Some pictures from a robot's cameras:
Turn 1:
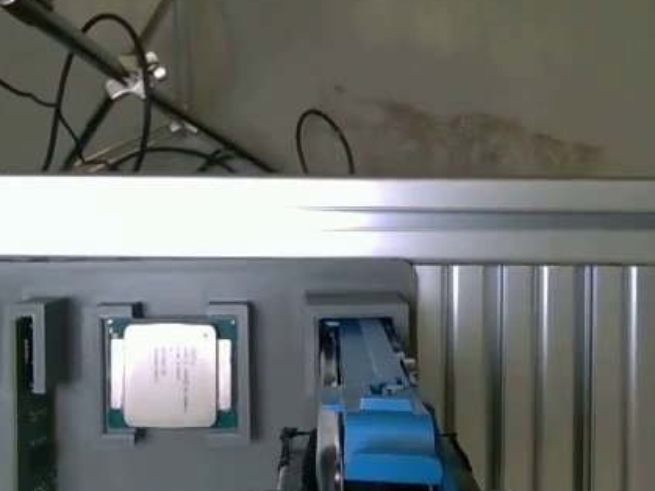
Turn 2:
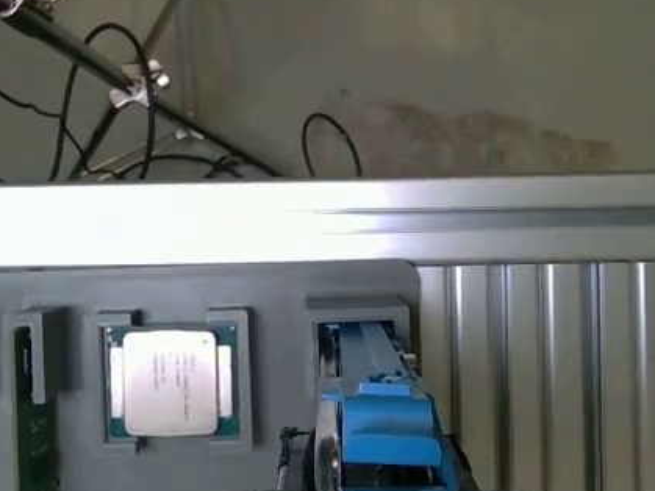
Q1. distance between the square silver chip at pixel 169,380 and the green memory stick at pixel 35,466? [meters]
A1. About 0.06 m.

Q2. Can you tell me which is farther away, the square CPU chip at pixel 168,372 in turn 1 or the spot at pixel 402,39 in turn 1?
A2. Probably the spot at pixel 402,39 in turn 1.

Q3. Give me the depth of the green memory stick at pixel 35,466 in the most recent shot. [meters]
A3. 0.24 m or so.

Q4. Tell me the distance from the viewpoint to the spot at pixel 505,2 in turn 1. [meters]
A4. Depth: 1.12 m.

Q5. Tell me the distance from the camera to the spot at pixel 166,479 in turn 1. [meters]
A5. The depth is 0.27 m.

